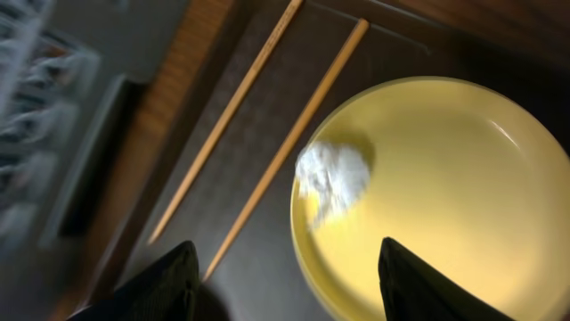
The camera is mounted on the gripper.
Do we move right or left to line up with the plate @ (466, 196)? right
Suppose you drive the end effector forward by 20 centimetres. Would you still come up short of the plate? no
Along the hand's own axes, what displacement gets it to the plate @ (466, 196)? right 13.5 centimetres, then down 4.2 centimetres, then forward 11.0 centimetres
